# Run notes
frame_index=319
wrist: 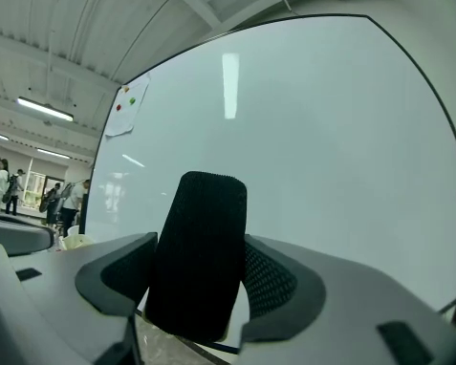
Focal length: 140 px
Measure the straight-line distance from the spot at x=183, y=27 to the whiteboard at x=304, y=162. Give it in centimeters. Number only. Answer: 185.9
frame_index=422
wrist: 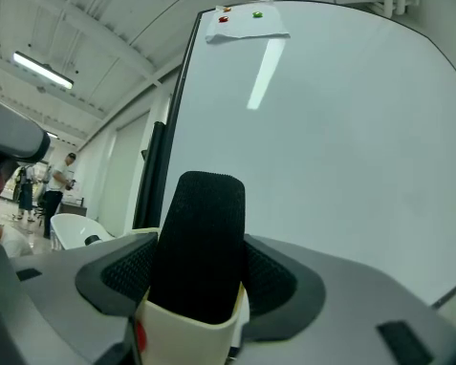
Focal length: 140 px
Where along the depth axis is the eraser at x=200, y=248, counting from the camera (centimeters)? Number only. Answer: 9.4
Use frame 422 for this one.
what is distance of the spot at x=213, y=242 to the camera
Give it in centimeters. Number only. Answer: 9.5
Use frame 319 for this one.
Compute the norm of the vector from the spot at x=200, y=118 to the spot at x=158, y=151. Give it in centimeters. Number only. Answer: 13.9
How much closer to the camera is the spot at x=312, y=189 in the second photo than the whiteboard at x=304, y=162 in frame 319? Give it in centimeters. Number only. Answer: 9.3
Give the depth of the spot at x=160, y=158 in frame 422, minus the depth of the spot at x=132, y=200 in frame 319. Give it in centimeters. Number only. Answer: -14.3
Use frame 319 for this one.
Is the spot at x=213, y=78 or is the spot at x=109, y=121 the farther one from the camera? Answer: spot at x=109, y=121
